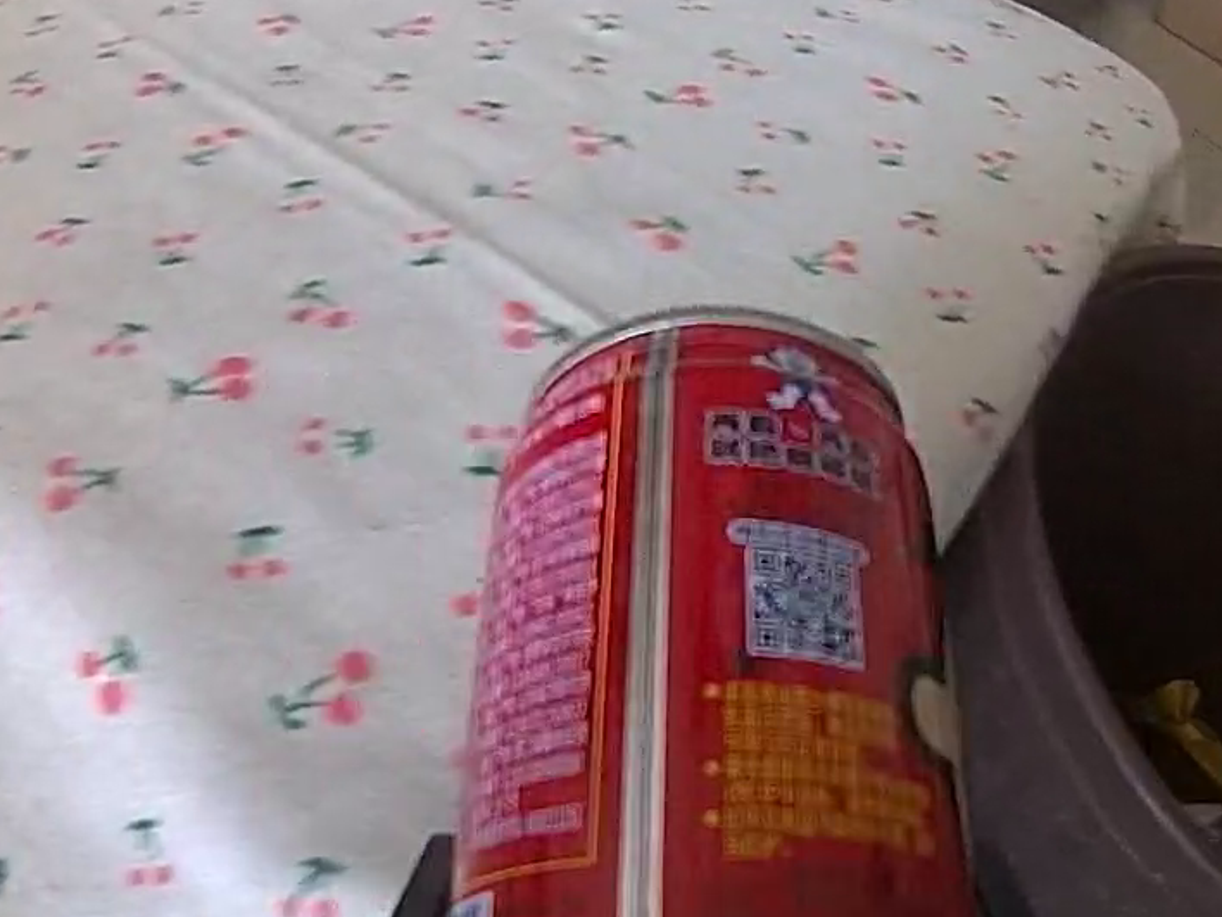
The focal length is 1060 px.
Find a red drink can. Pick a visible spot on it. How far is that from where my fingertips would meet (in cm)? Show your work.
Where the fingertips would meet: at (705, 877), depth ≈ 13.1 cm
Red drink can: at (710, 722), depth ≈ 8.5 cm
Ahead = object depth - fingertip depth = 8.5 - 13.1 = -4.6 cm
Right of the fingertips ≈ 0.0 cm
Down from the fingertips ≈ -2.5 cm
Distance = √(ahead² + right² + down²) = √((-4.6)² + 0.0² + (-2.5)²) = 5.2 cm
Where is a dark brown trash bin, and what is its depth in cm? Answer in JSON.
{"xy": [1117, 914], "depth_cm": 25.6}
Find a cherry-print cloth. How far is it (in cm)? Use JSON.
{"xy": [61, 290], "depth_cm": 20.2}
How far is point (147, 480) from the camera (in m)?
0.18
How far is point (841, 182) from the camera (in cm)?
26.3
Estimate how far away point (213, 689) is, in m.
0.16
